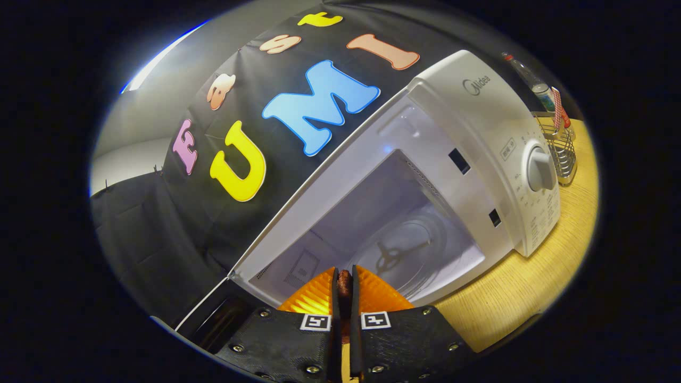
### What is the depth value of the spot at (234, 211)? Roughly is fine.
65 centimeters.

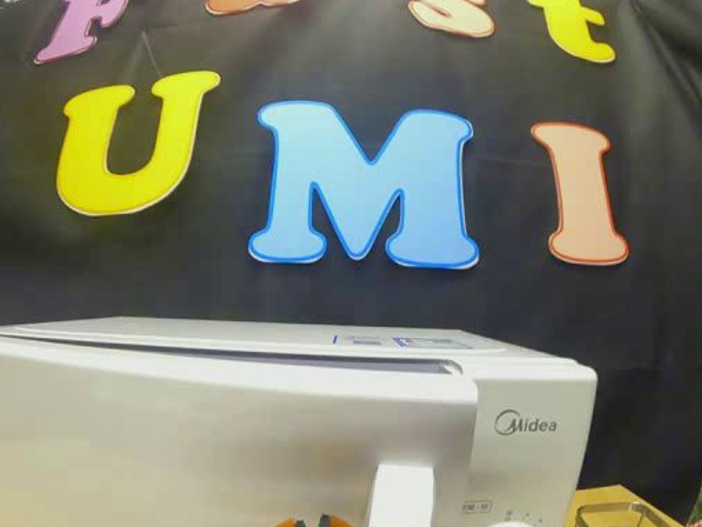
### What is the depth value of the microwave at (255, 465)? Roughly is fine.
13 centimeters.

